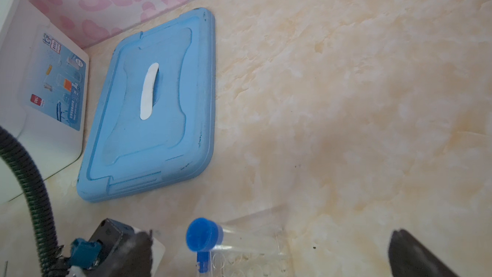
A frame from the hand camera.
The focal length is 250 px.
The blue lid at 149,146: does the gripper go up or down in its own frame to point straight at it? Down.
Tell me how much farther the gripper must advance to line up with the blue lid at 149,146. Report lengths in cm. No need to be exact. 26 centimetres.
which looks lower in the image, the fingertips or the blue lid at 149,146 The fingertips.
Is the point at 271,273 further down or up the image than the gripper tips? Down.
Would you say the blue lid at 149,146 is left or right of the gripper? Left.
